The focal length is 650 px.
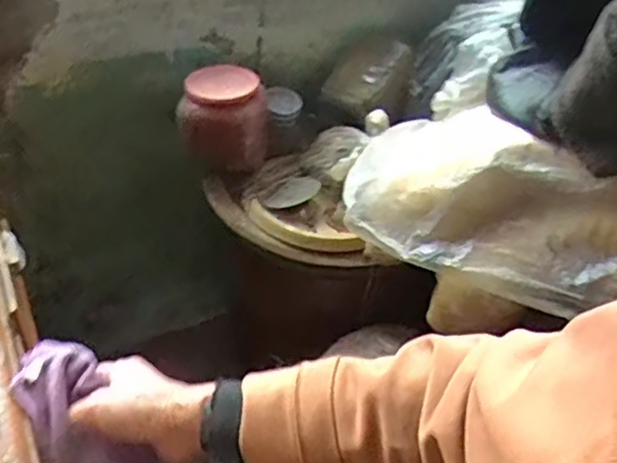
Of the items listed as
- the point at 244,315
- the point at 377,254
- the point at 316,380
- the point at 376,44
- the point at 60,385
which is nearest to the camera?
the point at 316,380

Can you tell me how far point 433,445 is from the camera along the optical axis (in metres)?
0.351

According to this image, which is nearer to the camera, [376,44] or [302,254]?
[302,254]

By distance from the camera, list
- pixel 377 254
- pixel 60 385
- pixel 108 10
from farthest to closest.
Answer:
pixel 108 10 → pixel 377 254 → pixel 60 385

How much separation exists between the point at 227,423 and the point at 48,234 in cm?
113.3

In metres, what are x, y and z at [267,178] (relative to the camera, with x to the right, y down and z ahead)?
(-0.076, -0.098, 1.204)

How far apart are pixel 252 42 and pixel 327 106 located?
19.1cm

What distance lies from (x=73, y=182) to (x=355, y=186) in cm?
67.4

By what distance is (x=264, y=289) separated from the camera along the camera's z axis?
147.6cm

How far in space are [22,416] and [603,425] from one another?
1.239 ft

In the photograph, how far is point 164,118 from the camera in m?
1.282

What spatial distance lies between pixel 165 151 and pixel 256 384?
0.963m

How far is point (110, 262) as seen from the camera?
148.5 centimetres

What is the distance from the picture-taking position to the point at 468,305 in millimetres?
900

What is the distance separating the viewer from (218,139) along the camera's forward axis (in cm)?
107.9

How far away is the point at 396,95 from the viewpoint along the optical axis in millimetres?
1243

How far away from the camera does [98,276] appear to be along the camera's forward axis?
1501 mm

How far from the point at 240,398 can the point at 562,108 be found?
53.5 cm

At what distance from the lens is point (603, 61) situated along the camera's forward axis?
2.384 feet

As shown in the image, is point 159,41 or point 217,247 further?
point 217,247

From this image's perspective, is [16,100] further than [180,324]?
No

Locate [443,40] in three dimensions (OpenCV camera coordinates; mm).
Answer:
(250, -355, 1215)

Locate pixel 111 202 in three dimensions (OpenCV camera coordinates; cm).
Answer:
(-41.9, -6.1, 140.0)
